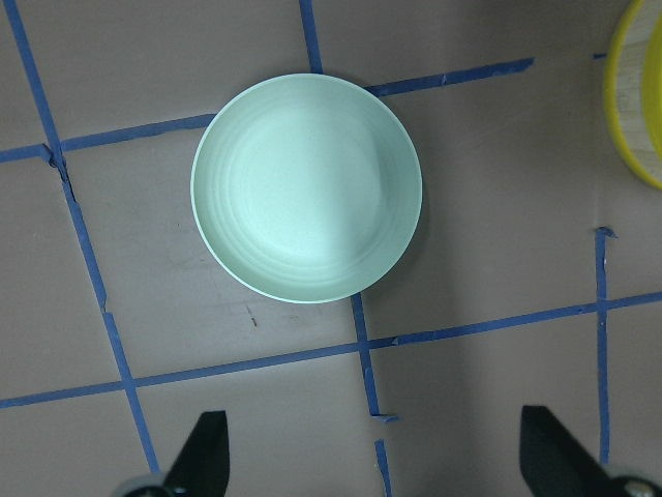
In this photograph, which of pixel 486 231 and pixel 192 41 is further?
pixel 486 231

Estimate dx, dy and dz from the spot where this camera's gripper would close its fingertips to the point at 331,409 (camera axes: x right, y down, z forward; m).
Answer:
(-0.015, 0.109, 0.342)

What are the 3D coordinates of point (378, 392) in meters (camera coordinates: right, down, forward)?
(0.046, 0.148, 0.499)

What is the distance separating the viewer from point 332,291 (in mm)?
448

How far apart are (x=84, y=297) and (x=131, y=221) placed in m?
0.092

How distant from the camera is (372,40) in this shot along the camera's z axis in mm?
408

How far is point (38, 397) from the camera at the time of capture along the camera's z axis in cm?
48.8

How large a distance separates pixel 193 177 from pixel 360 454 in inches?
13.26

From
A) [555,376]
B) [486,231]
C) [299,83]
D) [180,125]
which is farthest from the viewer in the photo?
[555,376]

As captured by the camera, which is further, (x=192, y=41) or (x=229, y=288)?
(x=229, y=288)

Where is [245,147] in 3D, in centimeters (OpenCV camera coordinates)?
(-7.7, -9.0, 41.8)

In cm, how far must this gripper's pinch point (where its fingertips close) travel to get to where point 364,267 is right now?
29.0

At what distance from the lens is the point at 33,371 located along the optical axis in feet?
1.576

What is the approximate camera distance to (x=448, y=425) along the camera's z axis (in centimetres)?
51.2

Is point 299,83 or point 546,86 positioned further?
point 546,86

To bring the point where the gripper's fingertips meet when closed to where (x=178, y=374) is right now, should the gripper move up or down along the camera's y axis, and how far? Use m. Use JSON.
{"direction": "down", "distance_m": 0.068}

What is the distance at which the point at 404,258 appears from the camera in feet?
1.512

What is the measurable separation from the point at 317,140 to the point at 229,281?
158 millimetres

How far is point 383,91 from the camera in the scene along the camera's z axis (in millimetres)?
419

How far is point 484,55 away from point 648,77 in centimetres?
12.6

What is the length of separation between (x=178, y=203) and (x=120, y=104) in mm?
97

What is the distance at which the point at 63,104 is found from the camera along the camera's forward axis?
0.414 metres

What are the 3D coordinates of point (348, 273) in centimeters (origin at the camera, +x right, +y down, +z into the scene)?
(1.3, 2.2, 45.1)

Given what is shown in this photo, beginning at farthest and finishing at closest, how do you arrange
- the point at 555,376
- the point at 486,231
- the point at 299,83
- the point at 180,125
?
the point at 555,376, the point at 486,231, the point at 180,125, the point at 299,83

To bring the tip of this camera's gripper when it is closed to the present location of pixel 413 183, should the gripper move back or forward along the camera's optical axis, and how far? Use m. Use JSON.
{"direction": "forward", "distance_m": 0.258}

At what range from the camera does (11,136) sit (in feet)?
1.375

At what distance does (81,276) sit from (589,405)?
0.534m
